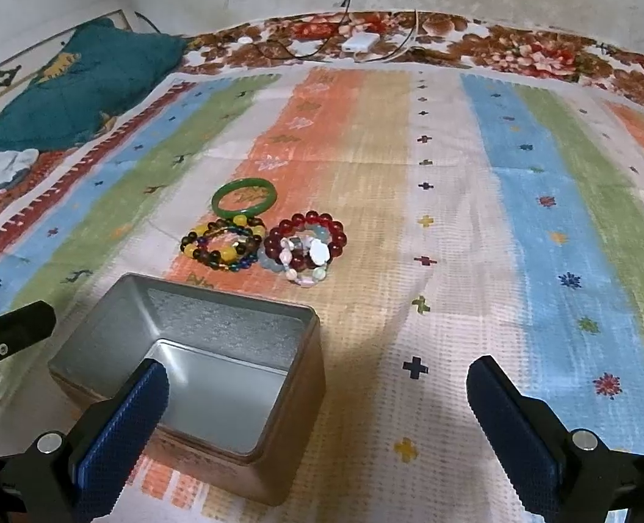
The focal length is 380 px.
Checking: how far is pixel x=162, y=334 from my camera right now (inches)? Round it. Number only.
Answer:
10
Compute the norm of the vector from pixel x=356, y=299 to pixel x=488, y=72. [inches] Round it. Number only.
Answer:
28
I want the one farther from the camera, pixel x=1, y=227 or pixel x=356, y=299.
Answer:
pixel x=1, y=227
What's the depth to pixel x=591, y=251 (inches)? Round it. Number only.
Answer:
12
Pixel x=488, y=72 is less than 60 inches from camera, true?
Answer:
yep
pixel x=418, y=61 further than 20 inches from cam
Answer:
yep
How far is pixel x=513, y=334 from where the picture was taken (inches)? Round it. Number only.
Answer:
10
